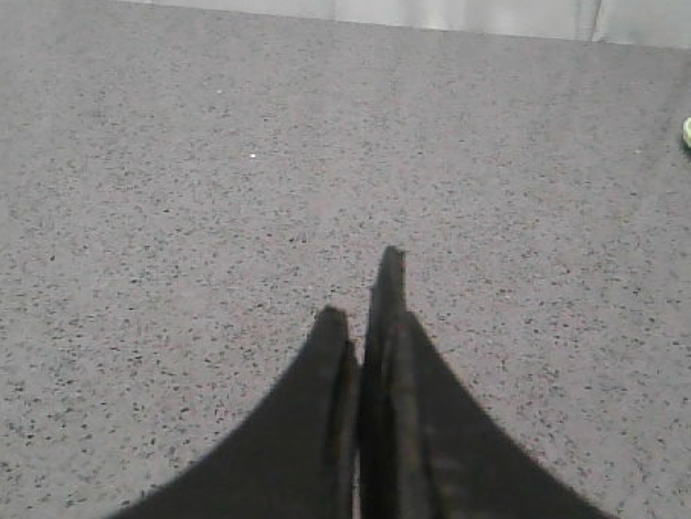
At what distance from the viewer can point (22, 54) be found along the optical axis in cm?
61.0

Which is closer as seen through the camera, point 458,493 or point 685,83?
point 458,493

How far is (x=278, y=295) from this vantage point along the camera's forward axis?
1.295 feet

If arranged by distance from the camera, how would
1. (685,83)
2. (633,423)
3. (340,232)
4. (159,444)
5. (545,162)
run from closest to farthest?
(159,444) → (633,423) → (340,232) → (545,162) → (685,83)

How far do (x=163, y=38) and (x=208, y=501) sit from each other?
0.64m

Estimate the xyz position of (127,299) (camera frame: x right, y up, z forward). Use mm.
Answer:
(-109, -20, 385)

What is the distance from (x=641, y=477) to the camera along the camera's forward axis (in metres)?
0.32

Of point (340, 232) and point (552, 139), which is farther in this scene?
point (552, 139)

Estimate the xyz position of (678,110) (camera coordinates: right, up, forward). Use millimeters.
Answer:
(277, 124, 608)

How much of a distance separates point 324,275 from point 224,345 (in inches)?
2.82

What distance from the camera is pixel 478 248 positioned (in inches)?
17.20

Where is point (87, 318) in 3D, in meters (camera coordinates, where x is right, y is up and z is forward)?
(-0.125, -0.028, 0.373)

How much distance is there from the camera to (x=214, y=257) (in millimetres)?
417

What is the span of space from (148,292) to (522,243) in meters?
0.21

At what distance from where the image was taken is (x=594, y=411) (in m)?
0.34

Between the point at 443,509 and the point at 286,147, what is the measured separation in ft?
1.52

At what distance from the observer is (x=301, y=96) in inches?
22.96

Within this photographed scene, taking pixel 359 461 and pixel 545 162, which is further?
pixel 545 162

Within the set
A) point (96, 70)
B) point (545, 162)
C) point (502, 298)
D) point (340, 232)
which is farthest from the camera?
point (96, 70)

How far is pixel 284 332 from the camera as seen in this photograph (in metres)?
0.37

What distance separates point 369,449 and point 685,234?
0.41 metres

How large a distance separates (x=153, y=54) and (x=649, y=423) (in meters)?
0.48

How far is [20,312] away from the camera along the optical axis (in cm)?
37.3
